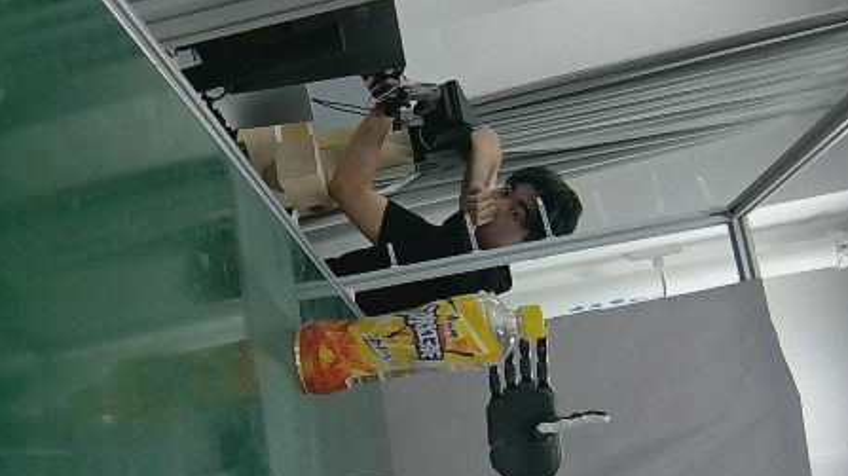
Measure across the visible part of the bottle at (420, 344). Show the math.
Actual size ≈ 5.8 cm
Endpoints: (414, 310), (425, 368)
Apparent size = √((425 − 414)² + (368 − 310)²) = 59 px
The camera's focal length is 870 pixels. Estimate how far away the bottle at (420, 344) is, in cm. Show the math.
Depth = focal length × actual size / apparent size = 870 × 5.8 / 59 = 85.5 cm
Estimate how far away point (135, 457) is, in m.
0.366
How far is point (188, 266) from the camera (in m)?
0.491
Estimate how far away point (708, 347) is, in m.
1.634
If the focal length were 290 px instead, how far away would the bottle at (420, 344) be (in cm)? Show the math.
Depth = focal length × actual size / apparent size = 290 × 5.8 / 59 = 28.5 cm
